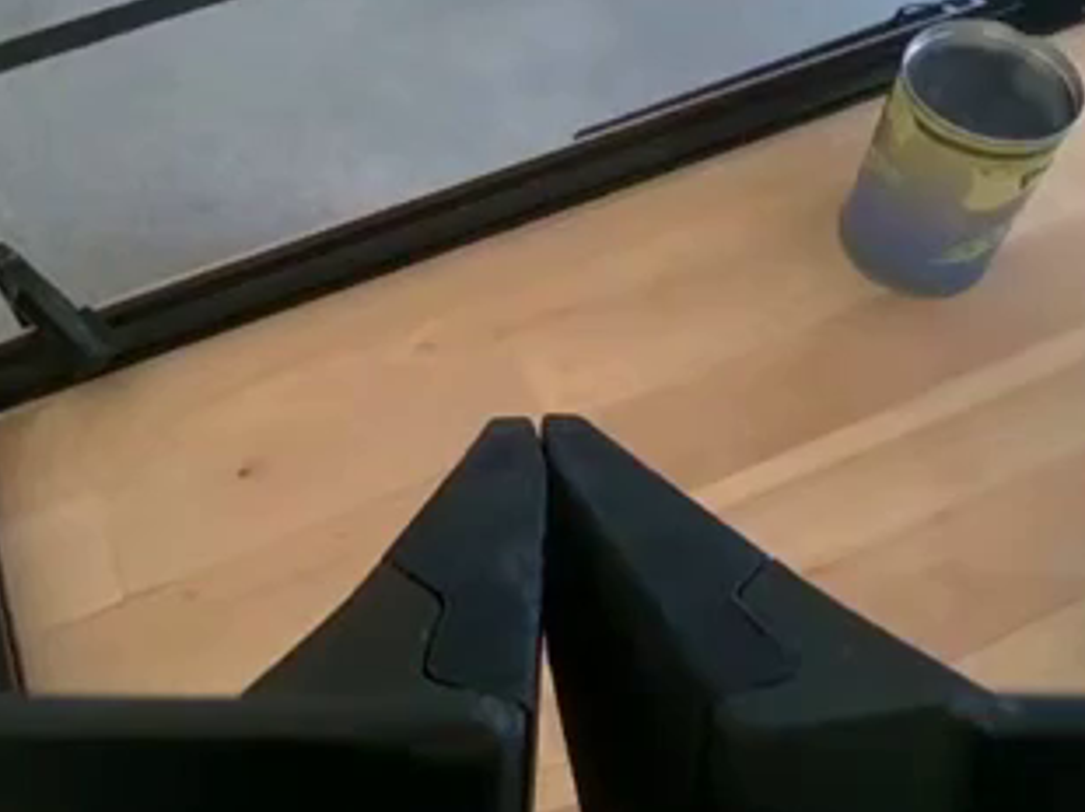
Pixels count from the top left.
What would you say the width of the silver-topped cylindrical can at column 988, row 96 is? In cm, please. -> Around 6.1cm across.
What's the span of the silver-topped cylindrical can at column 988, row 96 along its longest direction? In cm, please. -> My estimate is 11.6cm.
